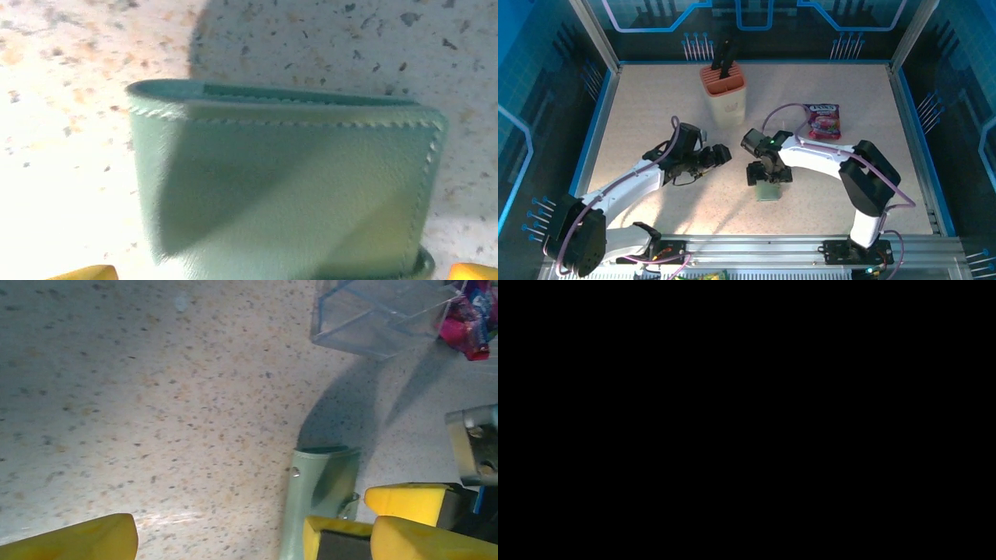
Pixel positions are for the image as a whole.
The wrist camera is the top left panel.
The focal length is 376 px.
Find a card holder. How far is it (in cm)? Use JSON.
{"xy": [285, 200], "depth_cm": 8.4}
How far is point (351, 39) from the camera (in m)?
0.09
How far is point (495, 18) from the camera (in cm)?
8.9
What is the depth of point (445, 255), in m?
0.12
